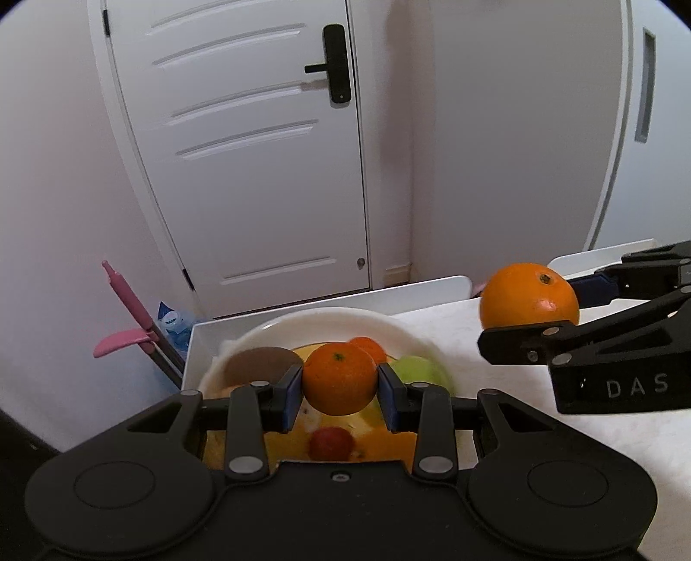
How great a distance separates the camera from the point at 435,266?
1.144m

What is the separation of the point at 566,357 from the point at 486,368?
0.197 m

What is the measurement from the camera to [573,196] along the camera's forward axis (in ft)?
1.359

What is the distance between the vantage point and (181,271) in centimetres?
121.8

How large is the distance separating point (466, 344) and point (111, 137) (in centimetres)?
115.4

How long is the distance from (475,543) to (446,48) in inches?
36.93

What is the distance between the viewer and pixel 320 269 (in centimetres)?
136.1

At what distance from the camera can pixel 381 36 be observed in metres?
0.768

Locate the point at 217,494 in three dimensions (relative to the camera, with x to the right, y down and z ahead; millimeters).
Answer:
(-24, 38, 51)

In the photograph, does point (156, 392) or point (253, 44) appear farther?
point (156, 392)

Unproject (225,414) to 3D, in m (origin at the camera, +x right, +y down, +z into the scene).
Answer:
(-0.037, 0.037, 0.094)

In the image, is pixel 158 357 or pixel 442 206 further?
pixel 442 206

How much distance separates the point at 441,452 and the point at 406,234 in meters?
1.325

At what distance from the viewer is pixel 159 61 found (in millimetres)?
687

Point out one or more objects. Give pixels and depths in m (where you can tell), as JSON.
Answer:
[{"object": "pale worktop", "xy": [605, 436]}, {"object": "brown kiwi", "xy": [259, 360], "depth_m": 0.241}, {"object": "white door", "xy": [255, 142], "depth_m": 0.955}, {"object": "black handle", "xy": [334, 64], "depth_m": 0.810}, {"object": "pale green apple", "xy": [416, 369], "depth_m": 0.206}, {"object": "bowl", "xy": [328, 316], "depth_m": 0.284}]

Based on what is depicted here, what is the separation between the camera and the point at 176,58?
69.7 cm

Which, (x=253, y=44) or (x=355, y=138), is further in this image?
(x=355, y=138)

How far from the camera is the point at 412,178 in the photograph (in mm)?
1145
